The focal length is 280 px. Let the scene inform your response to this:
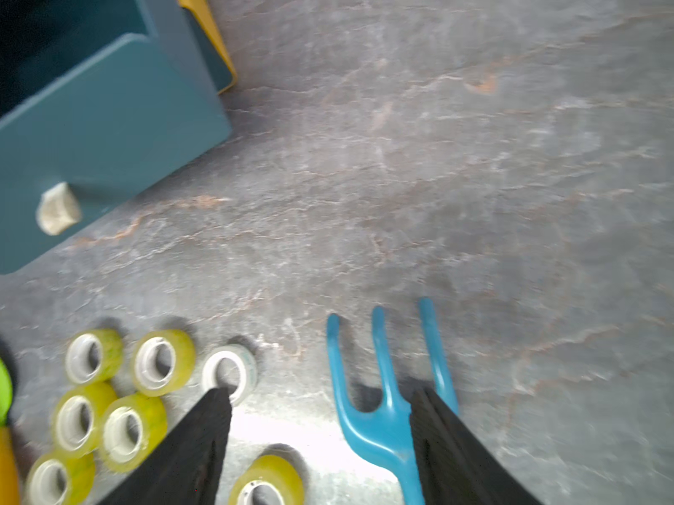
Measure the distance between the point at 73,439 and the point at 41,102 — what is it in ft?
0.804

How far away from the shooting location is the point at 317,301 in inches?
8.45

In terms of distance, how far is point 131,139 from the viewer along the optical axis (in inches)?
5.17

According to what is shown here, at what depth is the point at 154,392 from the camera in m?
0.206

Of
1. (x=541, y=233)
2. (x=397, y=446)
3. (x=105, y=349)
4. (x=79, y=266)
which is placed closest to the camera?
(x=397, y=446)

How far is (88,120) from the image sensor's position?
0.371 feet

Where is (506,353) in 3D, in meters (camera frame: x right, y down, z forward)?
(0.107, 0.060, 0.192)

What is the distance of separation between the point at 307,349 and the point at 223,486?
112 millimetres

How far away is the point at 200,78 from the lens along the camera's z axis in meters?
0.138

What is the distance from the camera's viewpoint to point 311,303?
0.215 metres

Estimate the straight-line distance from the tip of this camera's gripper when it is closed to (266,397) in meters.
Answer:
0.134

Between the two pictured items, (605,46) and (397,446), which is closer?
(397,446)

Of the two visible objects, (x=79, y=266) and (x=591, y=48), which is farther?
(x=79, y=266)

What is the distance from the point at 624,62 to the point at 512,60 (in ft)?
0.227

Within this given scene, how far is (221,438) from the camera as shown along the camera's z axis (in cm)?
9.0

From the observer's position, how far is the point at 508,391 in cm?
18.8

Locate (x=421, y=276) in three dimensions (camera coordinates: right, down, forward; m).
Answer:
(0.059, 0.016, 0.207)

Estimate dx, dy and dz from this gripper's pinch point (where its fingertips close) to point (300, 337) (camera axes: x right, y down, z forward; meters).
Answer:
(-0.022, 0.011, 0.117)

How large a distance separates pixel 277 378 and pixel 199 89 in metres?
0.182

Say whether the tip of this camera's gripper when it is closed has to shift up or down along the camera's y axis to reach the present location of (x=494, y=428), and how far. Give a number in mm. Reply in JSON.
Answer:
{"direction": "down", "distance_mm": 53}

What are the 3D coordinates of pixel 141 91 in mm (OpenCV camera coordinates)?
(-84, -64, 114)

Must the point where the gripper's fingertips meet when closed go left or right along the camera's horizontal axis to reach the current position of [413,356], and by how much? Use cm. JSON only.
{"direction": "right", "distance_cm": 5.8}

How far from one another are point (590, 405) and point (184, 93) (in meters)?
0.274

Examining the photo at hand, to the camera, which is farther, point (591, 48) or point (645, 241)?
point (591, 48)

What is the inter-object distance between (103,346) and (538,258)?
0.333 meters

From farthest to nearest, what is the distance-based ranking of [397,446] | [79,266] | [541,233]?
[79,266] → [541,233] → [397,446]

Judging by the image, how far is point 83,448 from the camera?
0.208 m
